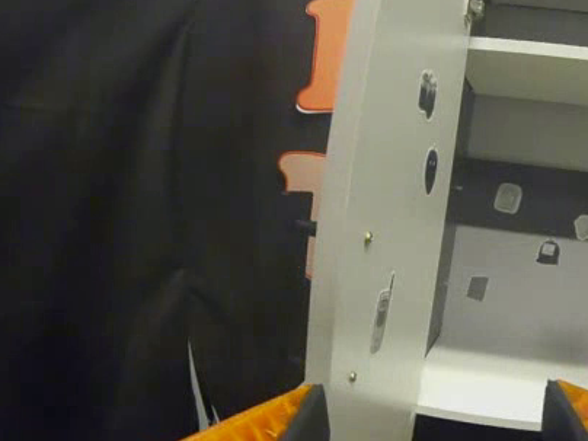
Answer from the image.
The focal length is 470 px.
[request] What distance separates the point at column 561, row 153 from the camera? Give it in m. No need to be exact. Return JSON.
[reply] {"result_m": 0.33}
[request] How much distance separates the camera from the point at column 269, row 285? Give it in m. No need to be exact. Return JSON.
[reply] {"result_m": 1.05}
[request] What's the camera depth reading for the point at column 166, row 216? Give it in m. No need to be exact. Return JSON.
[reply] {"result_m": 1.04}
[request] Depth of the point at column 104, row 44 from the viewer? Give it in m. No need to be exact. Return JSON.
[reply] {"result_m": 0.84}
[request] does the point at column 287, row 72 exceed 2 m in distance from the camera
Return JSON.
[reply] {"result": false}
[request] What's the camera depth reading for the point at column 242, row 138? Give it in m. No need to be exact. Return JSON.
[reply] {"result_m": 1.04}
